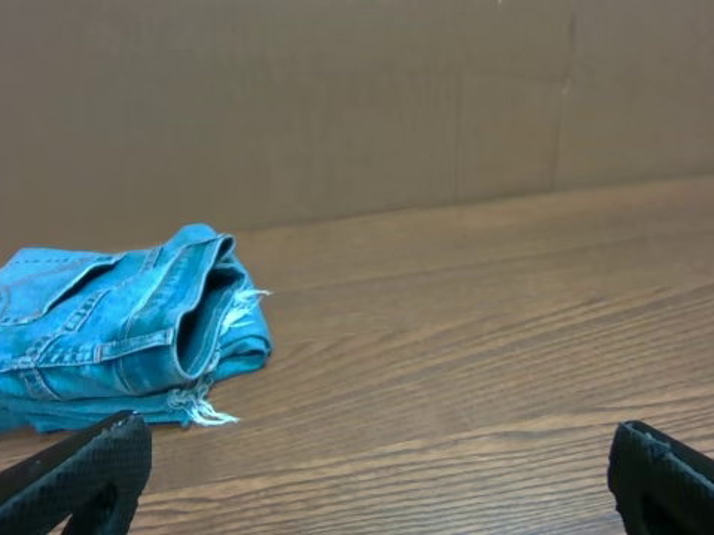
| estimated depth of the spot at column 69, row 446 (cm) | 7.8 |
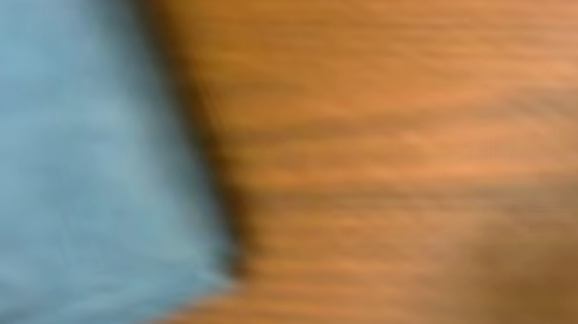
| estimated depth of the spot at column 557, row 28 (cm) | 21.2 |
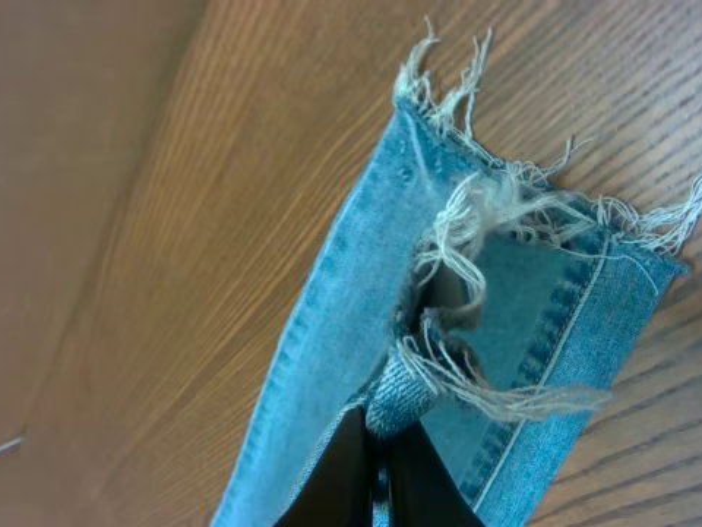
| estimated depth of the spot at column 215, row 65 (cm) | 28.6 |
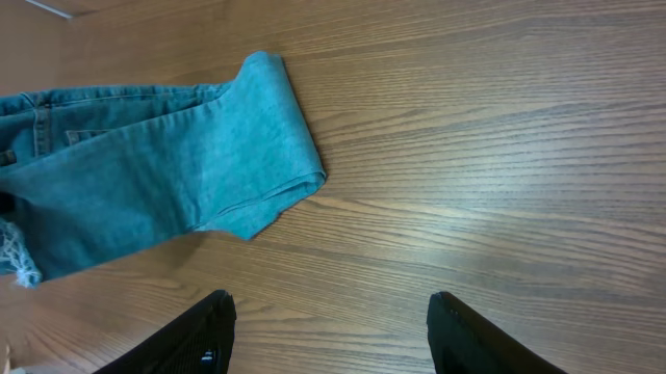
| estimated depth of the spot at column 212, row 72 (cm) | 58.2 |
